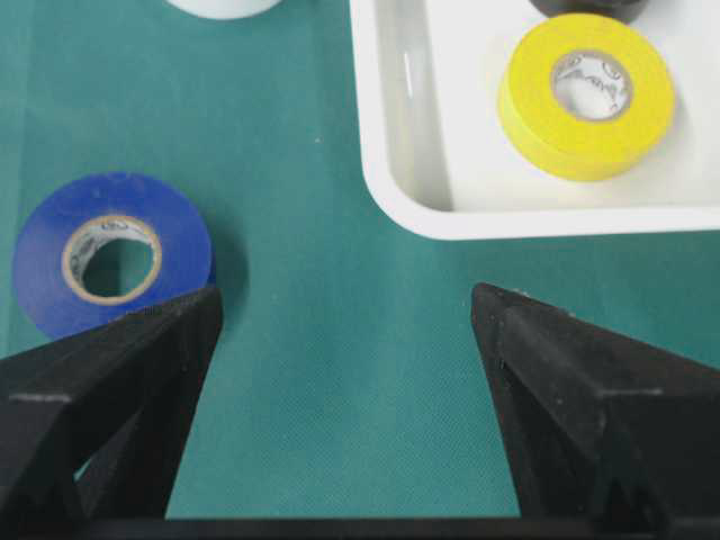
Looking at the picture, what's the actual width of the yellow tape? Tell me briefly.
My estimate is 74mm.
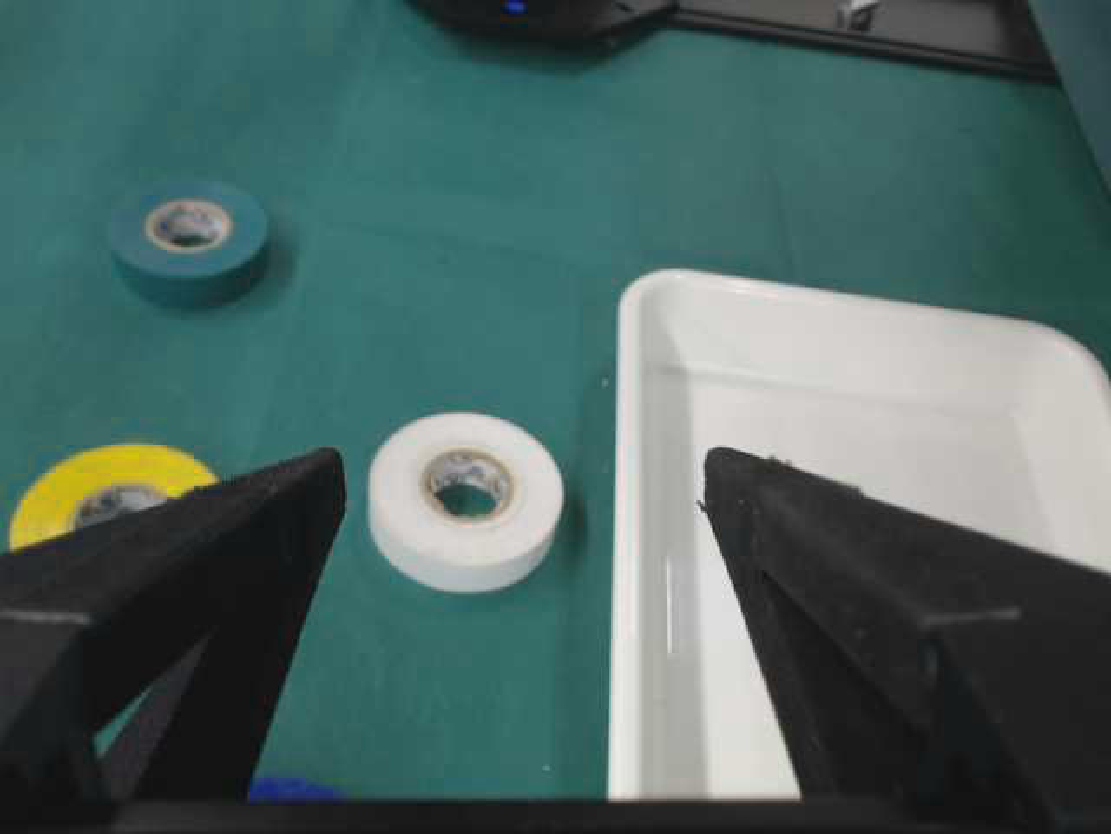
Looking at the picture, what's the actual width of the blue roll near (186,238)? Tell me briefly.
My estimate is 68mm.
